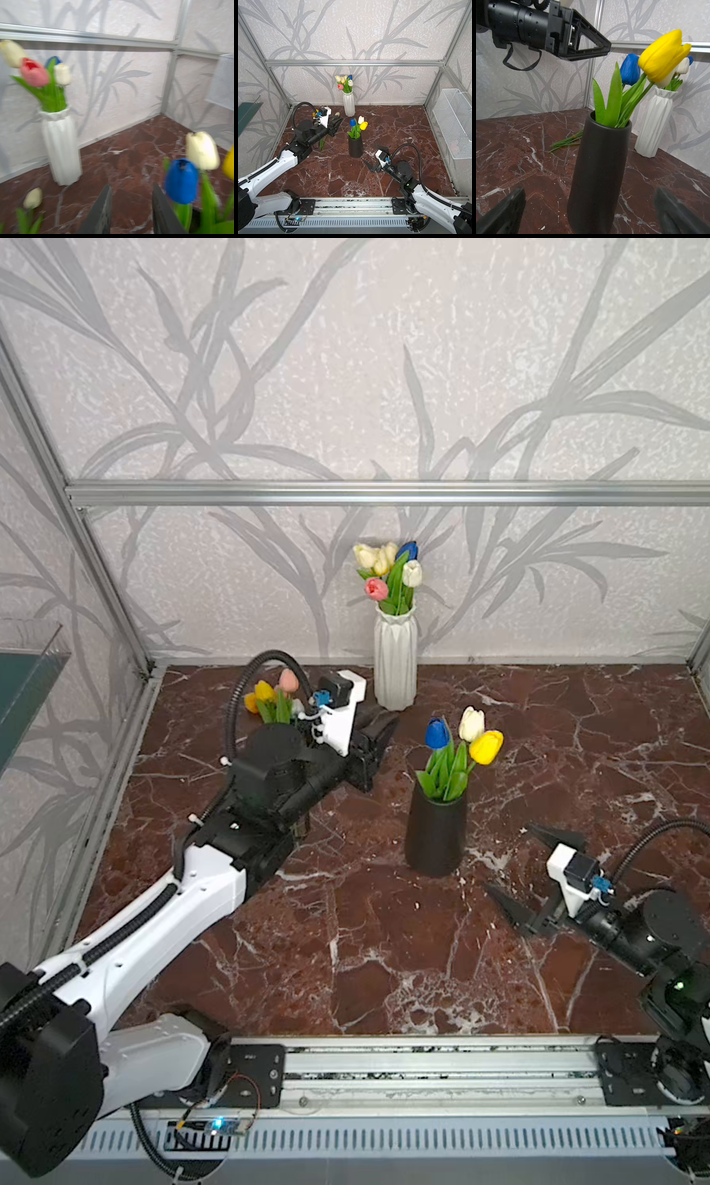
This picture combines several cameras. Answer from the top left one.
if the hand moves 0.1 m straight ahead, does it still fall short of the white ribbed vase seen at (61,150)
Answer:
yes
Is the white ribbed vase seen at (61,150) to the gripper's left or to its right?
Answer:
left
